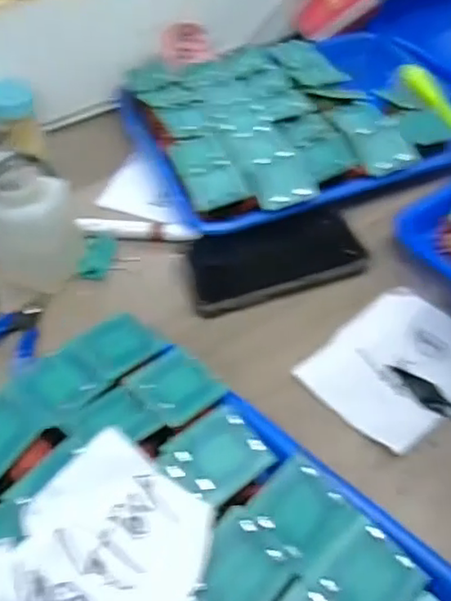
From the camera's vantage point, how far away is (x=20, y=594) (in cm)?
31.5

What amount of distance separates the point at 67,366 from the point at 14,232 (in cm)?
12.1

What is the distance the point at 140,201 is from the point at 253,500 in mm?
321

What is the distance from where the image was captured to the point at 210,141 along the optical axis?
0.56m

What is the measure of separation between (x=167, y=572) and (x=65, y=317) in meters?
0.23

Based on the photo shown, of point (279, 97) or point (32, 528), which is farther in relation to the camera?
point (279, 97)

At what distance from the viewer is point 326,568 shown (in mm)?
323

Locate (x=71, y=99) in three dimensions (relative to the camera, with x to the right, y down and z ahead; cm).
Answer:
(-19.2, -25.3, 78.7)

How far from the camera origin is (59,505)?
1.126ft

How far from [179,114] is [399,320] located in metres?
0.28

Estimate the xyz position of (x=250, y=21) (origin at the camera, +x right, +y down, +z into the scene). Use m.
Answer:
(0.032, -0.357, 0.781)

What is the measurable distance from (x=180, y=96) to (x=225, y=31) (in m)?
0.24

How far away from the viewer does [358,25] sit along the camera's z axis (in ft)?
2.45

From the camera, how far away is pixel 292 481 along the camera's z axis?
35.2 centimetres

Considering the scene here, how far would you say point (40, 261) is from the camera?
0.49 metres

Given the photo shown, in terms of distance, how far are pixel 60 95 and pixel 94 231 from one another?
13.13 inches

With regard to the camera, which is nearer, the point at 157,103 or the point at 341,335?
the point at 341,335

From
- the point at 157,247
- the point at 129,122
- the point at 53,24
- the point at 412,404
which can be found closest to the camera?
the point at 412,404

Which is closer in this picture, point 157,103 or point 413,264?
point 413,264

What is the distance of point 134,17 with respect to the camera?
0.76 m

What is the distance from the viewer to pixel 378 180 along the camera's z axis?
1.790 ft

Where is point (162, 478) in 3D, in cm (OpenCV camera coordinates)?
(-3.4, 9.7, 35.5)

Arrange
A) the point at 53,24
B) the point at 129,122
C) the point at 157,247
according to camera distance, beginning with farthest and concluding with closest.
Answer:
the point at 53,24, the point at 129,122, the point at 157,247
